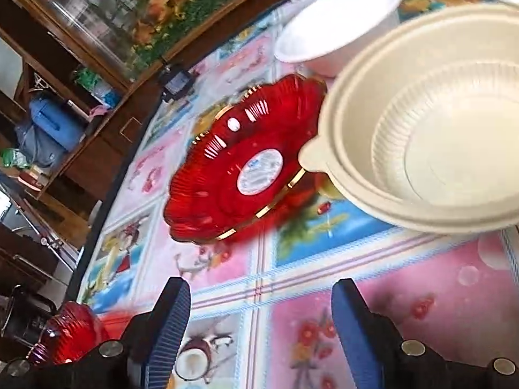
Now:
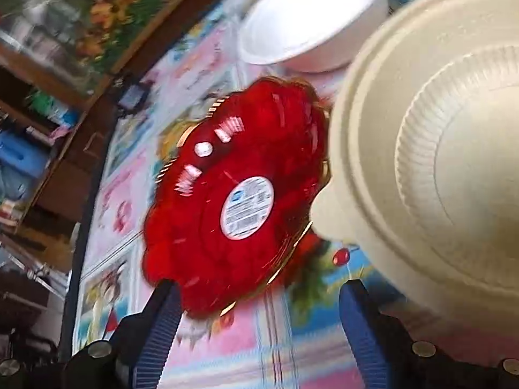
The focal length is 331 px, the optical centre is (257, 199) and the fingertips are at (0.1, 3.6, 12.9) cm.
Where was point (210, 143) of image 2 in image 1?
[239, 121]
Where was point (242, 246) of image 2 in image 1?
[250, 200]
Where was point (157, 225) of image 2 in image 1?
[184, 181]
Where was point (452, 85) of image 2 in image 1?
[429, 92]
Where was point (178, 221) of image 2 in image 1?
[202, 179]
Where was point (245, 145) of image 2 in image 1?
[267, 126]
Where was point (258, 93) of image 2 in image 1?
[284, 86]
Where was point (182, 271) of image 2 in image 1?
[198, 216]
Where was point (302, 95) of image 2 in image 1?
[317, 91]
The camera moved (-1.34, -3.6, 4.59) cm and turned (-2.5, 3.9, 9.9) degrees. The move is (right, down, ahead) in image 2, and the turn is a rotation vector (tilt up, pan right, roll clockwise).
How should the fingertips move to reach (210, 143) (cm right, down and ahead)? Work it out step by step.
Match in image 1: (239, 121)
Lens distortion: small
Corrected for the turn = (239, 121) rotated by (2.5, -3.9, -9.9) degrees = (201, 111)
Disparity in y = 111 - 143 = -32 px
Pixels from centre = 111 - 199 = -88 px
Depth = (focal length * move down - pixels from centre * move ahead) / disparity = (331 * (-3.6) - (-88) * 4.59) / (-32) = (-1191.6 - (-403.92)) / (-32) = -787.68 / (-32) = 24.6 cm
Right of the camera = (x - centre x) * depth / focal length = (210 - 257) * 24.6 / 331 = -3.5 cm
Down from the camera = (y - centre y) * depth / focal length = (143 - 199) * 24.6 / 331 = -4.2 cm
Offset = (right, down, depth) - fingertips = (-3.5, -4.2, 24.6) - (0.1, 3.6, 12.9) = (-3.6, -7.8, 11.7) cm
Between the fingers? no
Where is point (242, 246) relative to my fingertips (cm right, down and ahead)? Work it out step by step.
Match in image 1: (250, 200)
Lens distortion: small
Corrected for the turn = (250, 200) rotated by (2.5, -3.9, -9.9) degrees = (227, 189)
Disparity in y = 189 - 246 = -57 px
Pixels from centre = 189 - 199 = -10 px
Depth = (focal length * move down - pixels from centre * move ahead) / disparity = (331 * (-3.6) - (-10) * 4.59) / (-57) = (-1191.6 - (-45.9)) / (-57) = -1145.7 / (-57) = 20.1 cm
Right of the camera = (x - centre x) * depth / focal length = (242 - 257) * 20.1 / 331 = -0.9 cm
Down from the camera = (y - centre y) * depth / focal length = (246 - 199) * 20.1 / 331 = 2.9 cm
Offset = (right, down, depth) - fingertips = (-0.9, 2.9, 20.1) - (0.1, 3.6, 12.9) = (-1.0, -0.7, 7.2) cm
Between the fingers? no
